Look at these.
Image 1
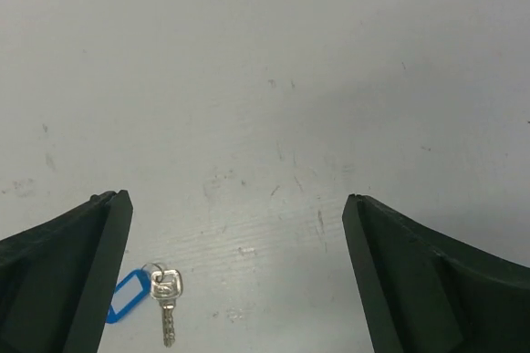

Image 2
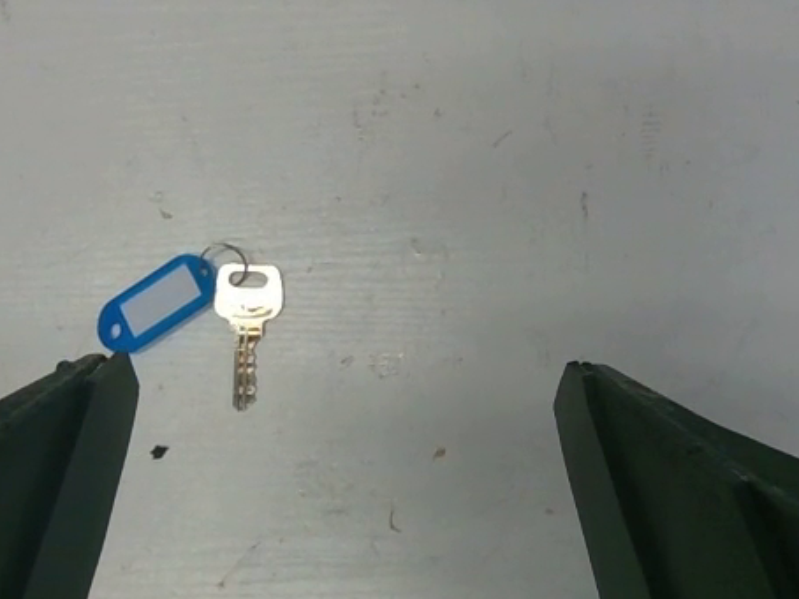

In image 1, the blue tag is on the left.
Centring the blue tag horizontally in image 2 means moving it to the right.
